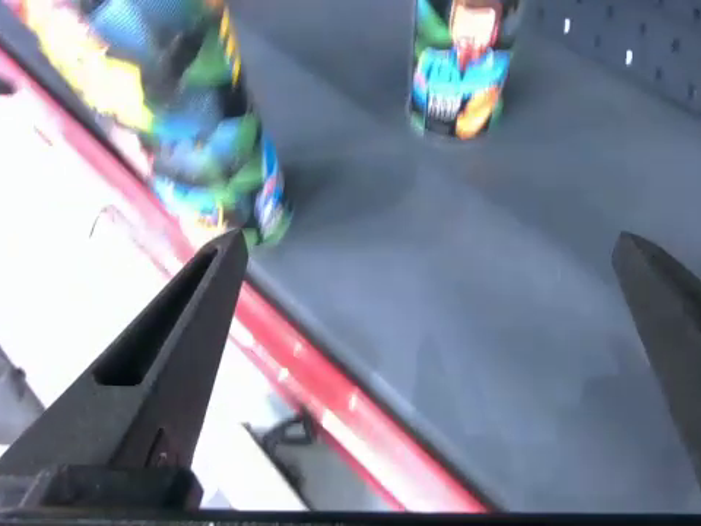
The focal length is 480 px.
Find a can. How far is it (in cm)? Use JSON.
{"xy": [466, 28], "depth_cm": 24.3}
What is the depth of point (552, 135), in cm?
33.0
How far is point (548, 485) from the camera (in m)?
0.234
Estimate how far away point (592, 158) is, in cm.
32.1
